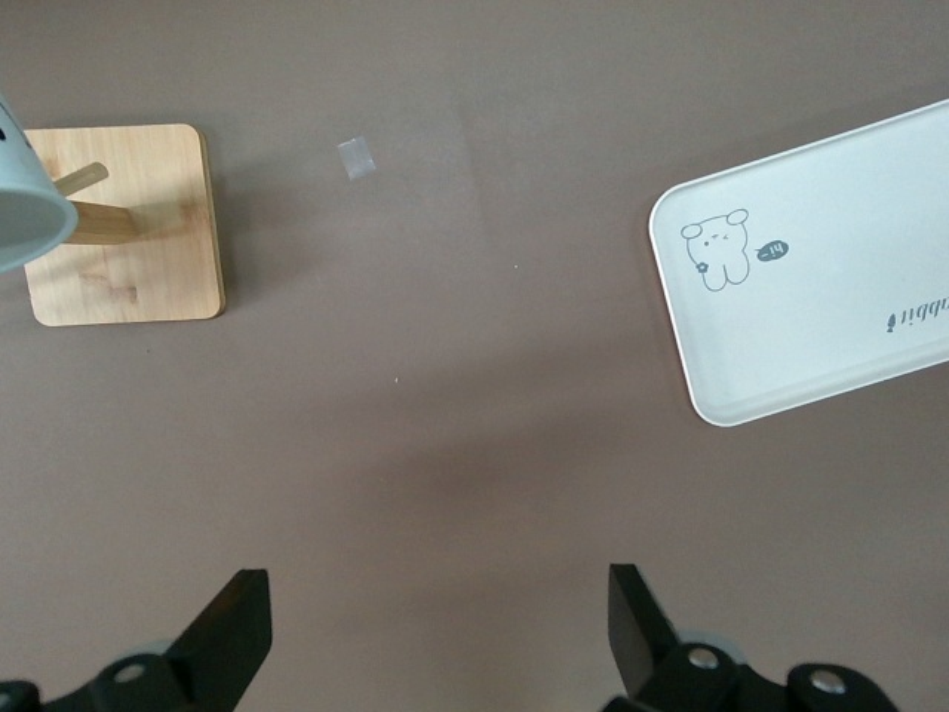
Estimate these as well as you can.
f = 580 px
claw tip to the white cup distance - 0.26 meters.
